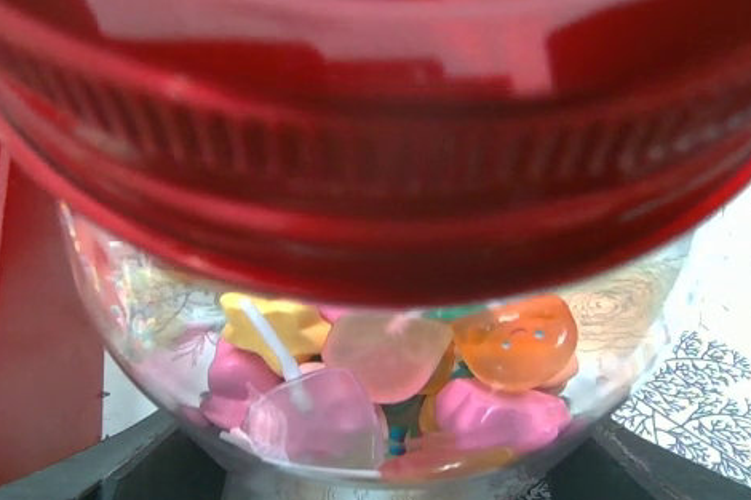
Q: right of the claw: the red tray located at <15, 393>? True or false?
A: false
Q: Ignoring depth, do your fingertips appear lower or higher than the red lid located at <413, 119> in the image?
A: lower
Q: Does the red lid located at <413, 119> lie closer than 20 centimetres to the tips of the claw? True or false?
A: true
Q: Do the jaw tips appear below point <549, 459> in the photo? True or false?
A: false
